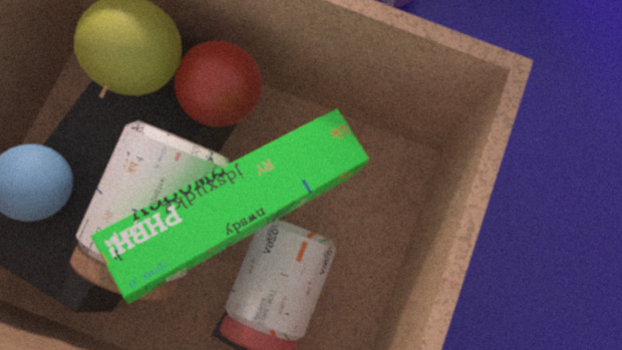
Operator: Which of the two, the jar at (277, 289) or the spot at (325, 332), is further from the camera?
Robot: spot at (325, 332)
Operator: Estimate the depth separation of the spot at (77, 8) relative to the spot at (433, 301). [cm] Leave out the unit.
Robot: 23.6
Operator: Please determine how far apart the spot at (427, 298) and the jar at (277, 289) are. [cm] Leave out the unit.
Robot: 13.9
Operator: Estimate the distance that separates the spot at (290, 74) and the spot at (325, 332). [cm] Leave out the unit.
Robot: 23.6
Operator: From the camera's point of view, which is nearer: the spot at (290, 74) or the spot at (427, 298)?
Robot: spot at (427, 298)
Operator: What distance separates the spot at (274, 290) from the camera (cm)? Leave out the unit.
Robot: 48.3
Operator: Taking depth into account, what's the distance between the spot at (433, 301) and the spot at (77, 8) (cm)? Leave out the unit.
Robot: 44.4
